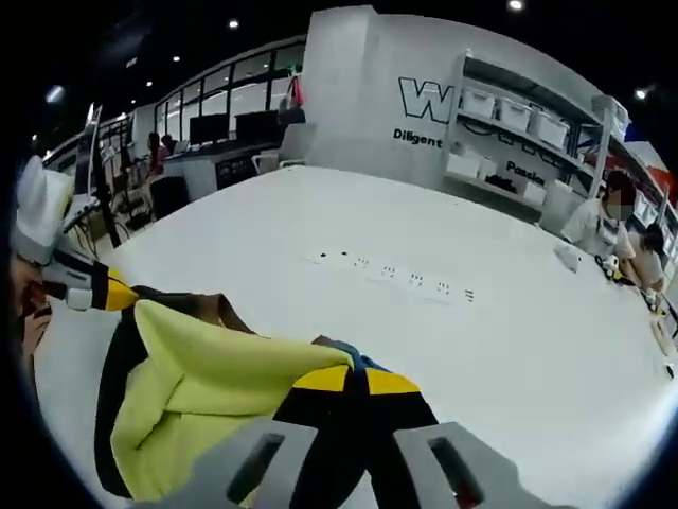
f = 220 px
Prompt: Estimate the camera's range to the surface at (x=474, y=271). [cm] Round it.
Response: 34 cm.

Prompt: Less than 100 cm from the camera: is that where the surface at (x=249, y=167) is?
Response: Nope.

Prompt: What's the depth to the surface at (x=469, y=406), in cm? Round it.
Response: 16 cm.

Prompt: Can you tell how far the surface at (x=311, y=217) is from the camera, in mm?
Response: 450 mm.

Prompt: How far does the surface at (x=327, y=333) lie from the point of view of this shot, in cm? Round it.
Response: 22 cm.

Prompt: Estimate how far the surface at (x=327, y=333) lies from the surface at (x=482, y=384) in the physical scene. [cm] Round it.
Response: 17 cm.

